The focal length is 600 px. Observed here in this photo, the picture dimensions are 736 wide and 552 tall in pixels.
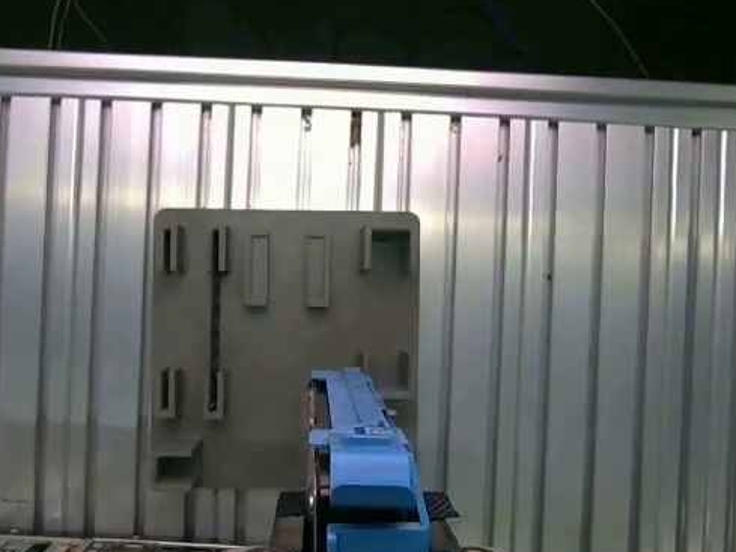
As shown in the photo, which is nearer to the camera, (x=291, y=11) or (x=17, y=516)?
(x=17, y=516)

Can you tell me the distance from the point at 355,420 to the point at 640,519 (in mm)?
423

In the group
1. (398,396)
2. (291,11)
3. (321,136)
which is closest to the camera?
(398,396)

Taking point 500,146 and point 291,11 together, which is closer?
point 500,146

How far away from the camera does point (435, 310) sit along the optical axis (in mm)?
486

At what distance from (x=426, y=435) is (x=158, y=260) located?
25.0 centimetres

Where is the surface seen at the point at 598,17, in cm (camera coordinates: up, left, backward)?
(57.8, -51.2, -138.1)

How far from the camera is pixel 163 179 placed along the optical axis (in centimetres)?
46.6

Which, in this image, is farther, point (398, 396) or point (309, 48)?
point (309, 48)

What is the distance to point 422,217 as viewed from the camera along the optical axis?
1.596 ft

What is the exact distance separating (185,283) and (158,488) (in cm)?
15.3

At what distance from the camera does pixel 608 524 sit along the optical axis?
0.494m

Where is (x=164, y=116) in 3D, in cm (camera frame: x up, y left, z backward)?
(12.7, 16.2, -46.7)

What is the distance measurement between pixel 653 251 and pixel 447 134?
0.636ft

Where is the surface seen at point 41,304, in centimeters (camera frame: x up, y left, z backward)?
(-2.2, 25.9, -45.3)

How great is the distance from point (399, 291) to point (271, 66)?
0.206 metres

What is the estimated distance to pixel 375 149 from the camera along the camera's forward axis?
48.4 cm

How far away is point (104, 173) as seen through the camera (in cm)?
46.5

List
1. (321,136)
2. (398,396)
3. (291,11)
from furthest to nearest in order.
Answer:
1. (291,11)
2. (321,136)
3. (398,396)

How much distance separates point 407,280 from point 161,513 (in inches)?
10.59

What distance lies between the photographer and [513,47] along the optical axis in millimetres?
1358

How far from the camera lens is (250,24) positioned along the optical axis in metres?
1.306

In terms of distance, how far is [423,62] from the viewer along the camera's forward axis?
1.339 m
